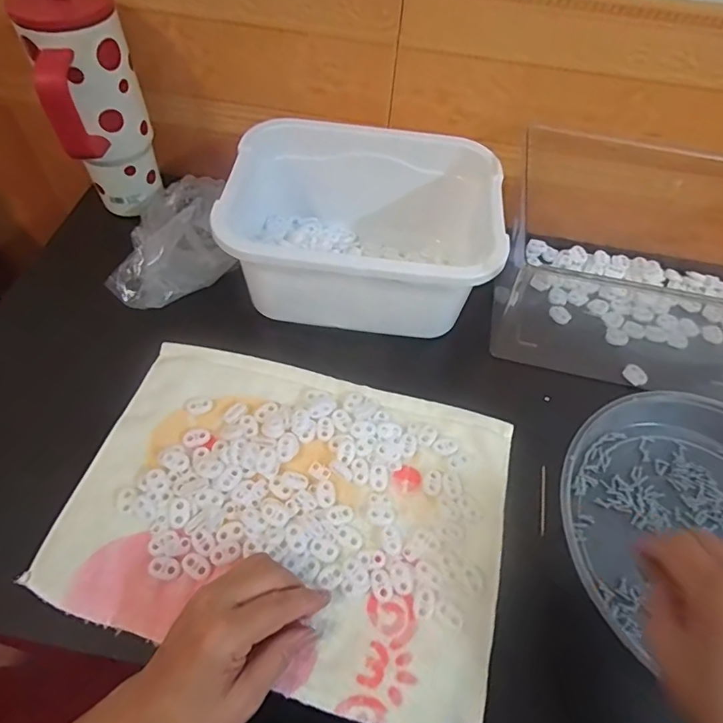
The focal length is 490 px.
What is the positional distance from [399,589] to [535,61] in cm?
47.5

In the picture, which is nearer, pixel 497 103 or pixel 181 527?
pixel 181 527

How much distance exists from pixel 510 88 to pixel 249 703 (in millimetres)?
546

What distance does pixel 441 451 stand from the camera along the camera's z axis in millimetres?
435

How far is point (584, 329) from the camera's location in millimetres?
522

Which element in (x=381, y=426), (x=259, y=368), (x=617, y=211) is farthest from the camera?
(x=617, y=211)

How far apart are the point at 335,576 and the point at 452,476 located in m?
0.125

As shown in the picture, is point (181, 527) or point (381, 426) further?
point (381, 426)

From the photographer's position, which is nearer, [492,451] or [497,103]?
[492,451]

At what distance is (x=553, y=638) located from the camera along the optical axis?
56.7 cm

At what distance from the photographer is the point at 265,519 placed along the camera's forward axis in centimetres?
38.7

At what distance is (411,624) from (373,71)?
488 millimetres

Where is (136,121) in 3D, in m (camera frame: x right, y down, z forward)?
(-0.234, -0.249, 0.499)

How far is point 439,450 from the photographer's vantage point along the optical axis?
17.12 inches

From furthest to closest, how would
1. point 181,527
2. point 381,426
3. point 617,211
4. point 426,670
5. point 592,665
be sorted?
1. point 617,211
2. point 592,665
3. point 381,426
4. point 181,527
5. point 426,670

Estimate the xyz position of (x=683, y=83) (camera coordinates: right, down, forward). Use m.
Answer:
(0.291, -0.251, 0.438)

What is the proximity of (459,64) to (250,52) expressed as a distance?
0.211 metres

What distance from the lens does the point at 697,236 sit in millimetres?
592

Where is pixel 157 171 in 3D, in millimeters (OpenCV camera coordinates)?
(-241, -224, 567)

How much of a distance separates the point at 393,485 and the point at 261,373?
0.544ft

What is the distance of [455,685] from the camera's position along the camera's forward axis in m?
0.346

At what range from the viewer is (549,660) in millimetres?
563

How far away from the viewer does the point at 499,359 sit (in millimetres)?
498
